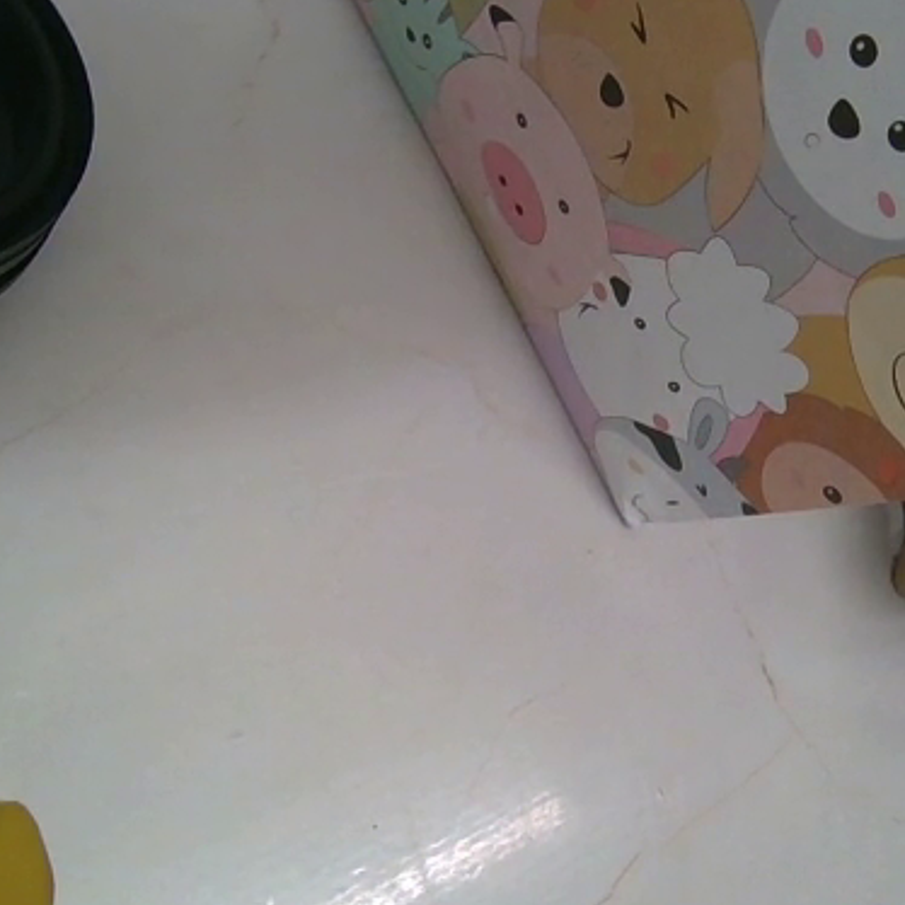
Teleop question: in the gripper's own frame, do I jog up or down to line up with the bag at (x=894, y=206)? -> Move the gripper up.
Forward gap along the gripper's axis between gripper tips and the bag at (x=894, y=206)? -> The bag at (x=894, y=206): 4.3 inches.
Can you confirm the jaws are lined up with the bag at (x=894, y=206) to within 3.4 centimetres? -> nope
